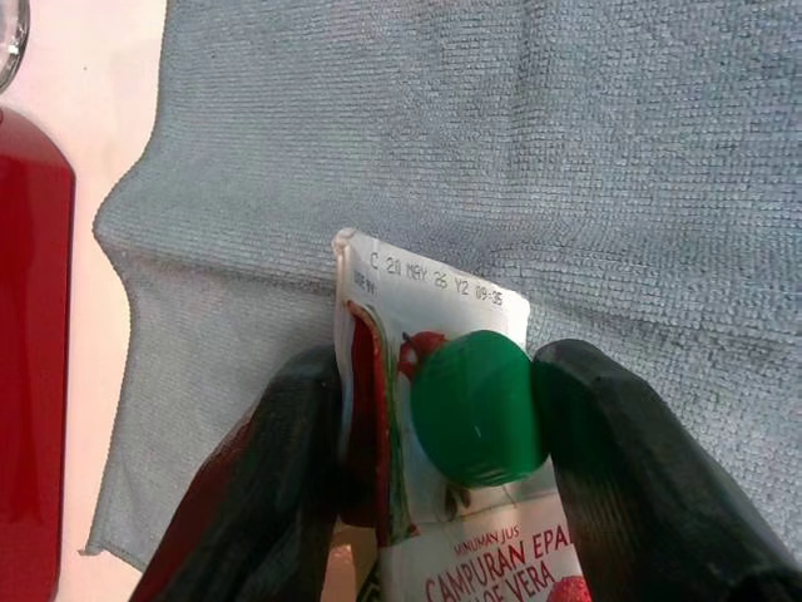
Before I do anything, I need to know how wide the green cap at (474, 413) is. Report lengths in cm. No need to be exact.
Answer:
2cm
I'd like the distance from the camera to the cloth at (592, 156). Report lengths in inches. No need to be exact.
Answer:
5in
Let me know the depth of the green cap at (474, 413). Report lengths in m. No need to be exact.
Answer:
0.08m
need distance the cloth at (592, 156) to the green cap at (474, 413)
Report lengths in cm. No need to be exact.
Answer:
7cm
